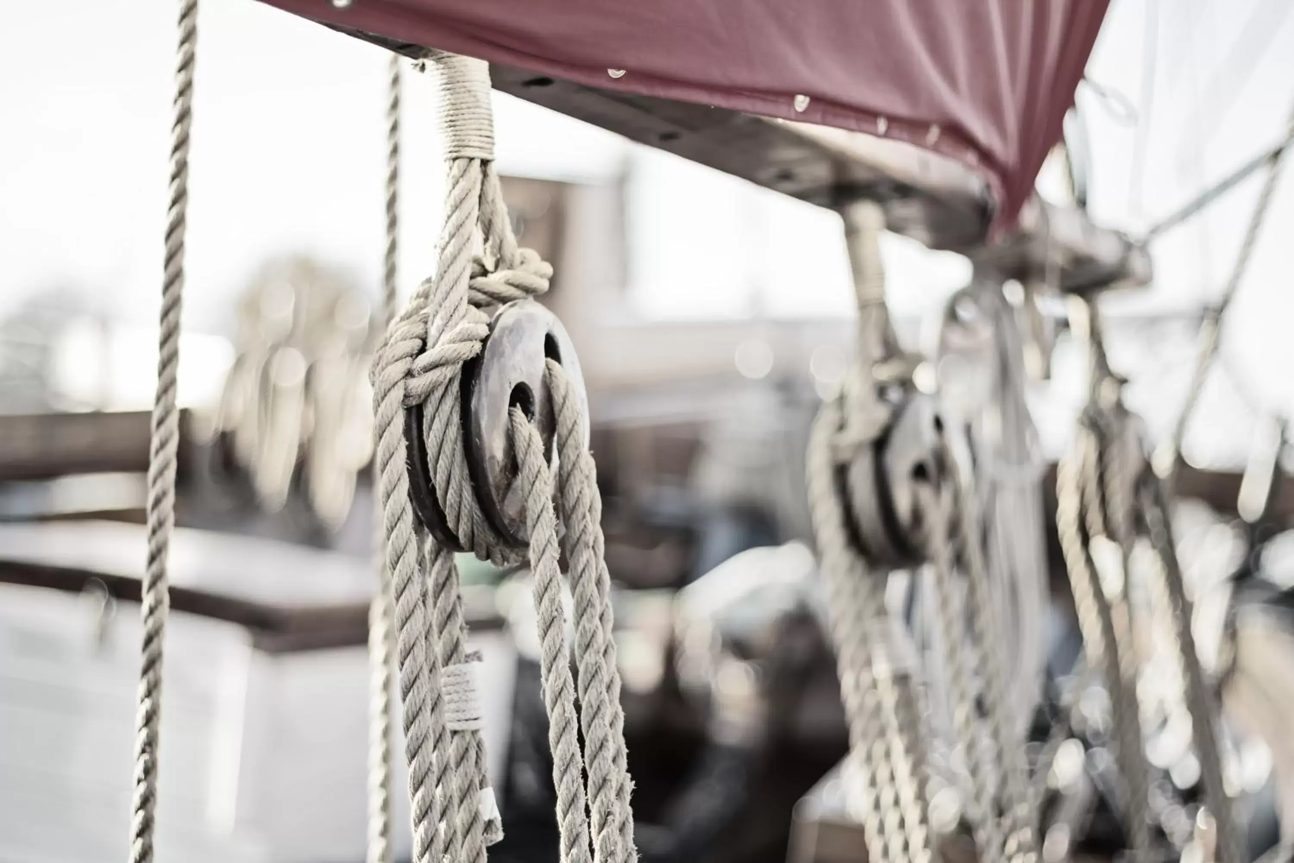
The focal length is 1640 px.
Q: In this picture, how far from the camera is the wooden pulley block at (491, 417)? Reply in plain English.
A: 98.7 cm from the camera.
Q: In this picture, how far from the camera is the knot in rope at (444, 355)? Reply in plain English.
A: 98.1 cm from the camera.
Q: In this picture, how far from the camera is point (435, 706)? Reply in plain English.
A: 100.0 cm from the camera.
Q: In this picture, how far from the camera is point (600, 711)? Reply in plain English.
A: 100.8 cm from the camera.
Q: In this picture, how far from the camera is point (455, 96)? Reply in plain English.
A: 102.9 cm from the camera.
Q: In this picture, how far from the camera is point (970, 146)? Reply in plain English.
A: 144.1 cm from the camera.
